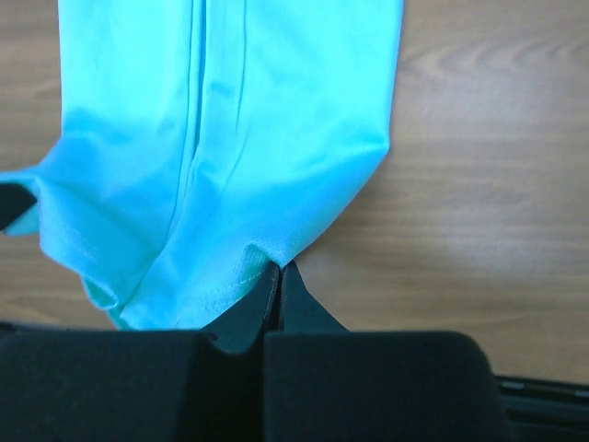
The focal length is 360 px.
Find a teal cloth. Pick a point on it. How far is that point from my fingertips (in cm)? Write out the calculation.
Where the fingertips would meet: at (282, 270), depth ≈ 14.9 cm
Teal cloth: at (225, 122), depth ≈ 22.9 cm
Forward = object depth - fingertip depth = 22.9 - 14.9 = 8.0 cm
Right of the fingertips ≈ -3.9 cm
Down from the fingertips ≈ -8.4 cm
Distance = √(forward² + right² + down²) = √(8.0² + (-3.9)² + (-8.4)²) = 12.2 cm
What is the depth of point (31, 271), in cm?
28.8
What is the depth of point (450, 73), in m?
0.202
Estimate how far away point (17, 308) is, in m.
0.298
